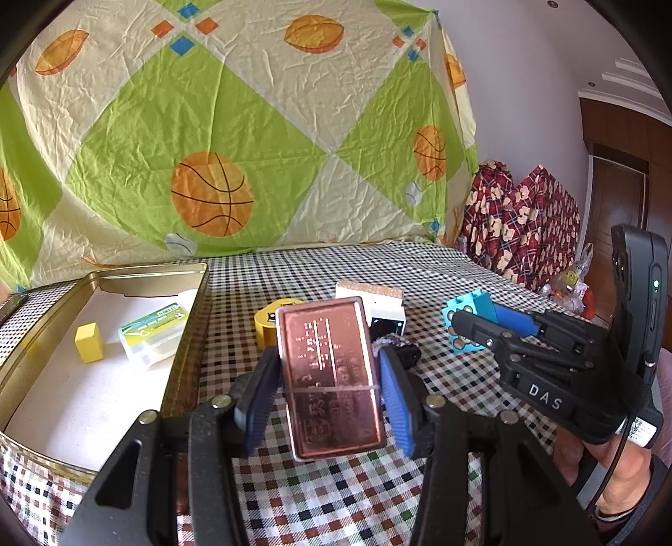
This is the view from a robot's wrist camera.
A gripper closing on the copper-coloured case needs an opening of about 41 mm.
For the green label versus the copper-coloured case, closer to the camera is the copper-coloured case.
